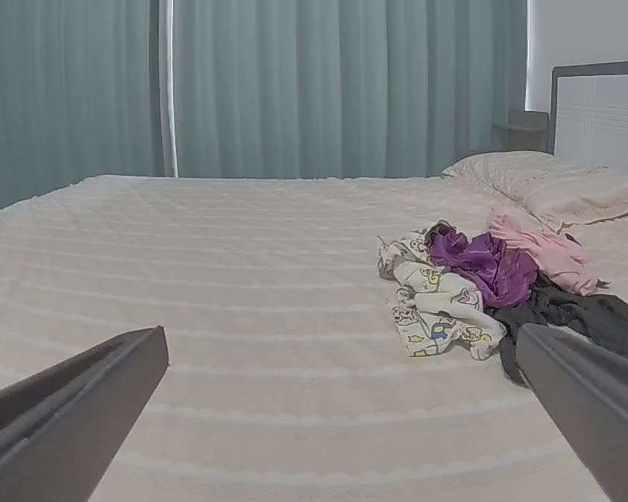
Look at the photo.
1. Point (200, 270) or point (424, 160), farther from camera?
Point (424, 160)
2. 1m: is point (389, 341) farther than that from the camera?
No
3. What's the camera depth reading for point (406, 74) in m? A rough figure will do.
1.6m
4. I need the actual distance from point (121, 187) to point (108, 52), not the on-screen one. Answer in m. A rough figure will do.
0.8m
5. Report the depth value at point (108, 52). Answer in m. A rough figure will do.
1.7m
6. Estimate the camera's range to point (121, 187). Answer in m. A rough figure will do.
1.4m
